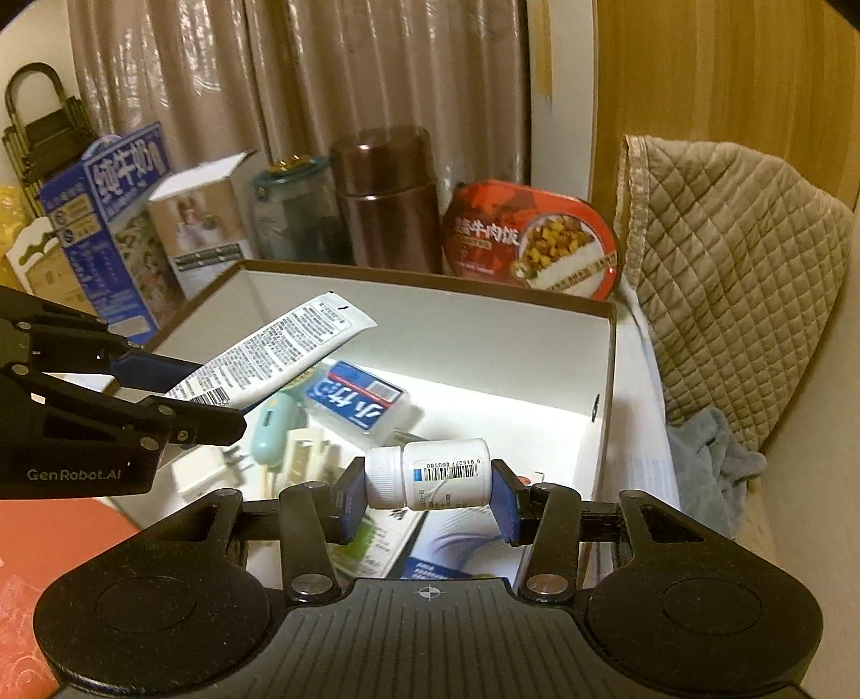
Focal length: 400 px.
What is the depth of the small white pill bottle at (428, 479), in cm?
13.3
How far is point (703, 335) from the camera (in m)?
0.477
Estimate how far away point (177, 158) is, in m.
1.224
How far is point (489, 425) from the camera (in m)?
0.329
